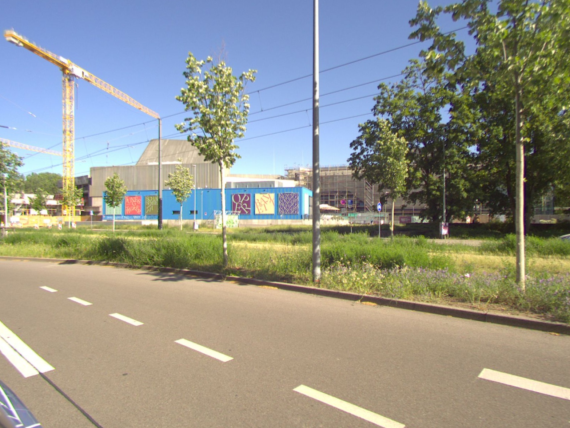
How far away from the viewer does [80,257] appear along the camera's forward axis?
1357 centimetres

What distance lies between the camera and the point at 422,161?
28822 mm

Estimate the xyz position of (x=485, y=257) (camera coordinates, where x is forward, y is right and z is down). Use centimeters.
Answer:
(1112, 621, 130)

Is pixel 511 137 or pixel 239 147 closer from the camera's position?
pixel 239 147

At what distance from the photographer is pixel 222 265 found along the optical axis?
30.8 ft

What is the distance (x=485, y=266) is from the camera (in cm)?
817

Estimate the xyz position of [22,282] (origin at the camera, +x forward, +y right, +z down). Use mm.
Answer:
(9354, -6692, 1705)

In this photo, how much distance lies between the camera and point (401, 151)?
17.7 meters

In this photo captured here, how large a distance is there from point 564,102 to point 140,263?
10760 mm

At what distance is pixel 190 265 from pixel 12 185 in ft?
55.7

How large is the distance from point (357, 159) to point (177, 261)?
24.8 meters

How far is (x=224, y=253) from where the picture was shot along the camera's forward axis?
32.7 feet

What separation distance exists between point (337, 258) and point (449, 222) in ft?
78.5

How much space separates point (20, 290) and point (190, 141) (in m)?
5.37

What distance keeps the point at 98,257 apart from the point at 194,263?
4.79 meters

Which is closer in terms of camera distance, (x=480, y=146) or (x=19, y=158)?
(x=19, y=158)

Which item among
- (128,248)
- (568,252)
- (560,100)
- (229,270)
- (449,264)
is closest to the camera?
(560,100)

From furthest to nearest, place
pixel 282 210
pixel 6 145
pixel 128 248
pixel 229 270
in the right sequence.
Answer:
pixel 282 210 > pixel 6 145 > pixel 128 248 > pixel 229 270

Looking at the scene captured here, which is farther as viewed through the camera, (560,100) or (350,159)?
(350,159)

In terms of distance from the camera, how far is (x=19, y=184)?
2144 cm

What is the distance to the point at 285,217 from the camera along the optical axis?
252ft

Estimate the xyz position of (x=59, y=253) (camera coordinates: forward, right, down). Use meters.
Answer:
(14.57, -8.97, 1.54)

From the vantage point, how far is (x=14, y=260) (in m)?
14.6
